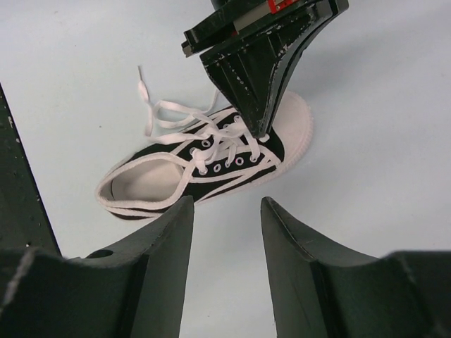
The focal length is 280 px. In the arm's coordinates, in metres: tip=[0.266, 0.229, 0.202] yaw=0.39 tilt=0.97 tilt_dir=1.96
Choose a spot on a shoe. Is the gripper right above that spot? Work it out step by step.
Shoe: pixel (207, 161)
Going straight down, the gripper lands at: (227, 197)
Offset right in the image ≈ -0.019 m
Offset up in the image ≈ 0.034 m
Image right, in the arm's axes = (cos(yaw), sin(yaw)) = (cos(0.39), sin(0.39)) = (0.925, 0.380)
Image up, in the arm's axes = (-sin(yaw), cos(yaw)) = (-0.380, 0.925)
Move = offset right × image right + offset up × image up = -0.019 × (0.925, 0.380) + 0.034 × (-0.380, 0.925) = (-0.030, 0.024) m
Goal = tip + move = (0.266, 0.229) + (-0.030, 0.024) = (0.236, 0.253) m
Distance to move = √((-0.030)² + 0.024²) = 0.038 m
Lined up (within 0.02 m)? 0.038 ≥ 0.02, so no
